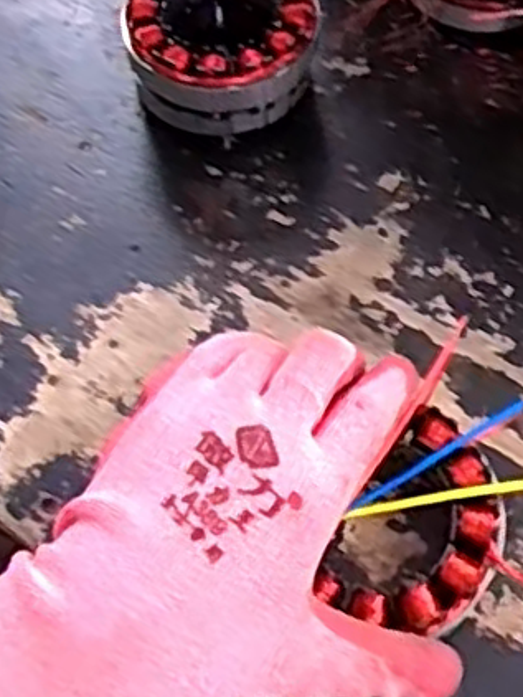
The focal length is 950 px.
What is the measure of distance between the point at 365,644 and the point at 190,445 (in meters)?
0.084

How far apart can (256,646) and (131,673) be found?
0.037m

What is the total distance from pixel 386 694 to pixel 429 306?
16.1 centimetres

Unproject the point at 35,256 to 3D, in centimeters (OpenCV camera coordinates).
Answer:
(-10.0, -4.3, 43.3)

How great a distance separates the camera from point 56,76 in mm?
475

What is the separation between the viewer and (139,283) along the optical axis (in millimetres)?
428

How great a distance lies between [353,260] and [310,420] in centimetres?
13.1

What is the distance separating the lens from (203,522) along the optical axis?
0.960 feet

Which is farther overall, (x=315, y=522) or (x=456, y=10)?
(x=456, y=10)

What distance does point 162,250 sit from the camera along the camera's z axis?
0.435 metres

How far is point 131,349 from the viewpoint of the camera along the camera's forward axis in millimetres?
416

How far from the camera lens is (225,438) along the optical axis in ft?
1.008

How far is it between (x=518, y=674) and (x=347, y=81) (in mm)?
281

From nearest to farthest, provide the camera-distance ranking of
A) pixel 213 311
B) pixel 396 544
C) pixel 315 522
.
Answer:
pixel 315 522 < pixel 396 544 < pixel 213 311

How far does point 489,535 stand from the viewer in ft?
1.132

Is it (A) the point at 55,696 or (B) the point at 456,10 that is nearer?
(A) the point at 55,696

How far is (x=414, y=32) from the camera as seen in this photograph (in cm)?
46.6

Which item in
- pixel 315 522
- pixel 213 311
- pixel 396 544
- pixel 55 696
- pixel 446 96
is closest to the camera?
pixel 55 696

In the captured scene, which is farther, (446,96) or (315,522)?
(446,96)

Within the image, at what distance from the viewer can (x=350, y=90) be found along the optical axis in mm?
468

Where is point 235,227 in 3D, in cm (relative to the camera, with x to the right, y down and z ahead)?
(-1.2, -5.7, 43.6)

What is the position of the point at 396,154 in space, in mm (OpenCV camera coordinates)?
(66, -95, 449)

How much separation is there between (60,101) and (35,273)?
3.82 inches
